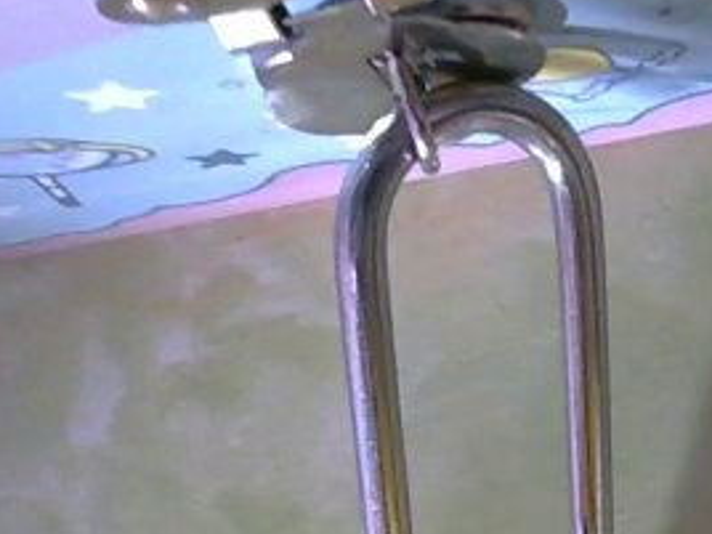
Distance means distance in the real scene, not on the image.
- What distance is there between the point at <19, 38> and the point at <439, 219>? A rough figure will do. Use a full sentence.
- The estimated distance from the point at <439, 219> to the point at <19, 38> is 0.06 m.
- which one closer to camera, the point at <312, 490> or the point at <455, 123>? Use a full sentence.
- From the camera's viewpoint, the closer of the point at <312, 490> and the point at <455, 123> is the point at <455, 123>.
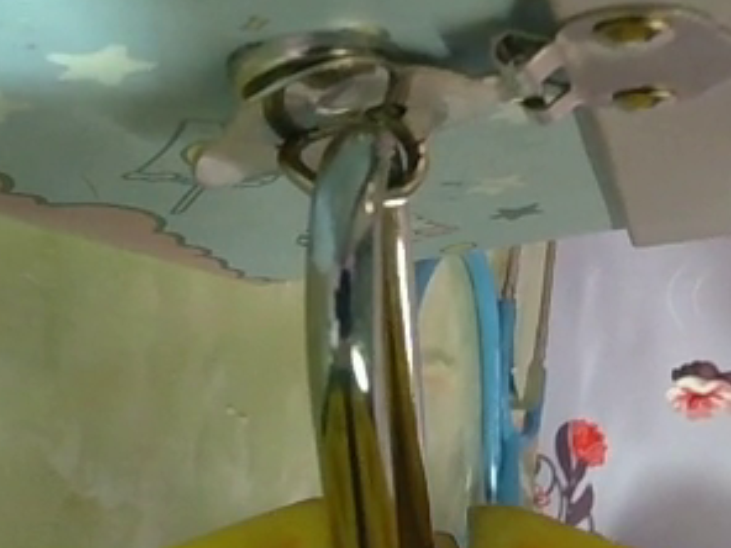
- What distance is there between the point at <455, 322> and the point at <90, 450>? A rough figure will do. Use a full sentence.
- The estimated distance from the point at <90, 450> to the point at <455, 322> is 0.24 m.
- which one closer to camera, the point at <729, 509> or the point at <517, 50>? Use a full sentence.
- From the camera's viewpoint, the closer of the point at <729, 509> and the point at <517, 50> is the point at <517, 50>.
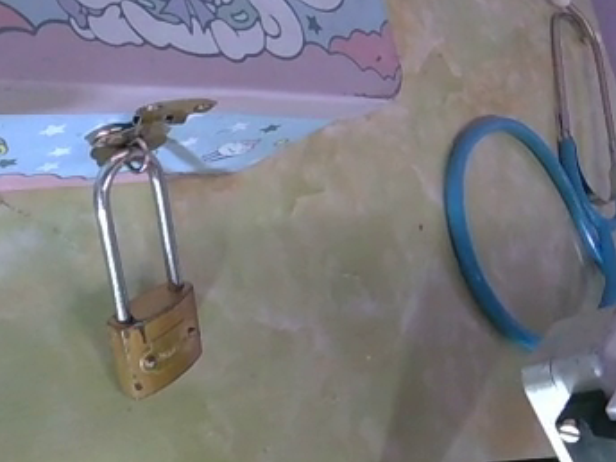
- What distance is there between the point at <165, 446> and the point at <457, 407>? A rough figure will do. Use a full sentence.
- The estimated distance from the point at <457, 407> to the point at <165, 446> is 0.17 m.
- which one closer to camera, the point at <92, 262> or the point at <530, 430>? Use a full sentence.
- From the camera's viewpoint, the closer of the point at <92, 262> and the point at <530, 430> is the point at <92, 262>.
